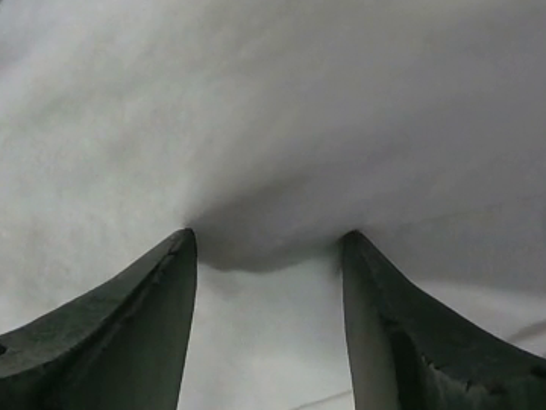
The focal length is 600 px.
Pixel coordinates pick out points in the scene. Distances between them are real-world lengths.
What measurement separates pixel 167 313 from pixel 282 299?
0.05m

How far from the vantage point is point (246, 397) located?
17.9cm

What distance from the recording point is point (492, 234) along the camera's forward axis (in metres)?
0.14

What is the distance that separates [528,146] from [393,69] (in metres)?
0.03

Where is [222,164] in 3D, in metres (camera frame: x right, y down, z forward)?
(-0.012, -0.010, 0.141)

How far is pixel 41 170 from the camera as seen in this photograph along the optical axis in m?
0.15

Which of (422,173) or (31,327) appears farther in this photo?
(422,173)

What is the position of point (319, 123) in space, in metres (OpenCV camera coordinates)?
(0.010, -0.018, 0.131)

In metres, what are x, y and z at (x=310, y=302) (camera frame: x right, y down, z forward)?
(0.010, 0.025, 0.158)

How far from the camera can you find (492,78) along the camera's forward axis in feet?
0.39

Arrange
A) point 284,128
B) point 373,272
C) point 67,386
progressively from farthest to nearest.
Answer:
point 284,128, point 373,272, point 67,386

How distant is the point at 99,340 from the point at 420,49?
83 millimetres

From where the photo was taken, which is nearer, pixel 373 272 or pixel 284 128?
pixel 373 272

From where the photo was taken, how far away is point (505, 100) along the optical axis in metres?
0.12

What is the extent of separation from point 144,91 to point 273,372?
0.09 metres

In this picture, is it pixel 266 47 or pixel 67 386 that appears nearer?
pixel 67 386

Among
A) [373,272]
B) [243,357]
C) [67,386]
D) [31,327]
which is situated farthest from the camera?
[243,357]

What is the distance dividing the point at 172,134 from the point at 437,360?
9.1 centimetres

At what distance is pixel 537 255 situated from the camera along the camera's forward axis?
0.14m

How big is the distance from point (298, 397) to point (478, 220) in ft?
0.24

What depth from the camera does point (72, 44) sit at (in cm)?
13.4

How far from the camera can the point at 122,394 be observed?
88 millimetres

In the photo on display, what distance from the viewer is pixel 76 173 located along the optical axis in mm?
154
